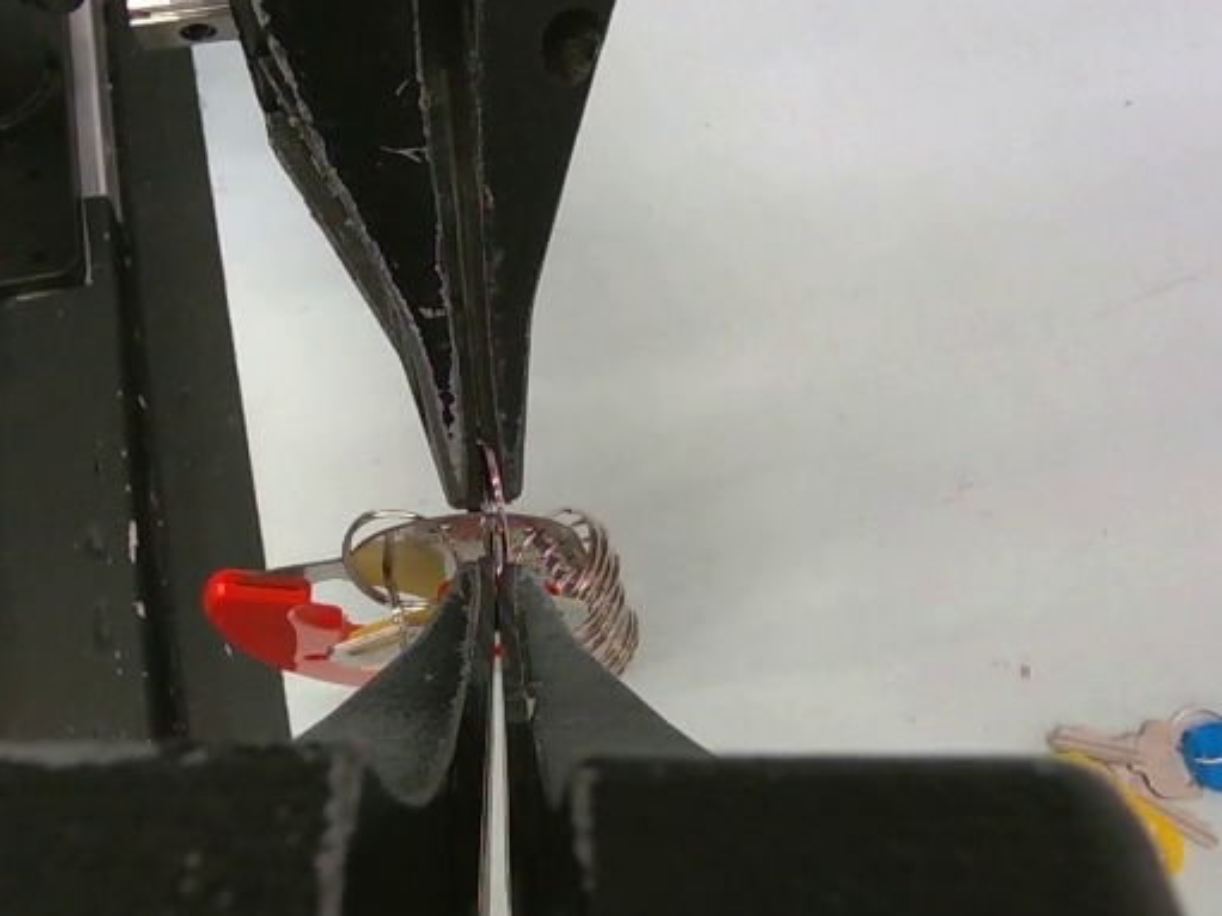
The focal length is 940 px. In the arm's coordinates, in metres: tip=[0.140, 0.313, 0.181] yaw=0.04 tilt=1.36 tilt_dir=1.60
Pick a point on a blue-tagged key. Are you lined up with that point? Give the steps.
Blue-tagged key: pixel (1220, 752)
Where the gripper would land if it went straight down: (473, 765)
Gap right in the picture ≈ 0.246 m
Gap up in the picture ≈ 0.003 m
Picture right, in the arm's axes = (cos(yaw), sin(yaw)) = (cos(0.04), sin(0.04)) = (0.999, 0.040)
Picture up, in the arm's axes = (-sin(yaw), cos(yaw)) = (-0.040, 0.999)
Move = gap right × picture right + gap up × picture up = 0.246 × (0.999, 0.040) + 0.003 × (-0.040, 0.999) = (0.246, 0.013) m
Goal = tip + move = (0.140, 0.313) + (0.246, 0.013) = (0.386, 0.326) m
Distance to move = √(0.246² + 0.013²) = 0.246 m
Lined up (within 0.02 m)? 0.246 ≥ 0.02, so no
